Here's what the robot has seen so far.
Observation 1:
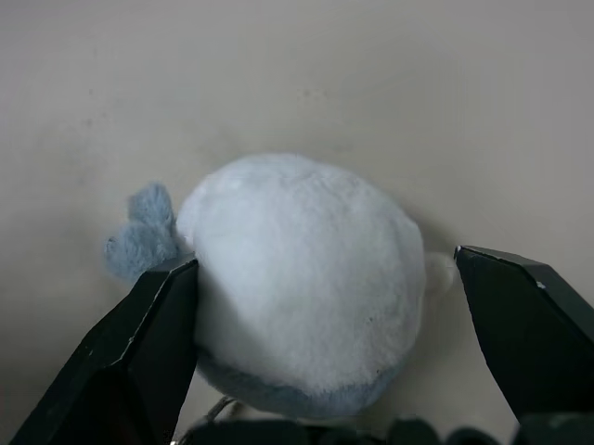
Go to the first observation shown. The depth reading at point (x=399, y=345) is 0.086 metres.
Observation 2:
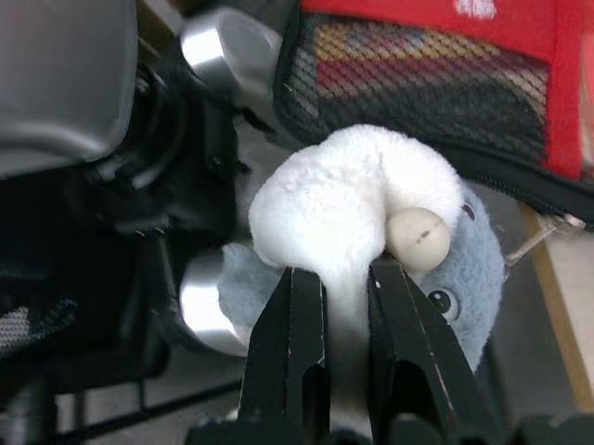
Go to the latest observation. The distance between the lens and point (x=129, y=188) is 0.268 metres.
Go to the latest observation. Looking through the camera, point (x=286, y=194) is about 0.087 metres away.
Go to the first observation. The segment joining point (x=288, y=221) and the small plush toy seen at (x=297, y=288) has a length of 0.015 metres.
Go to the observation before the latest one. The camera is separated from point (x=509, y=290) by 0.077 metres.
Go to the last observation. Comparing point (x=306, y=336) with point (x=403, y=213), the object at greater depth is point (x=403, y=213).
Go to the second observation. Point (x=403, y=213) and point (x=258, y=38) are 0.313 metres apart.
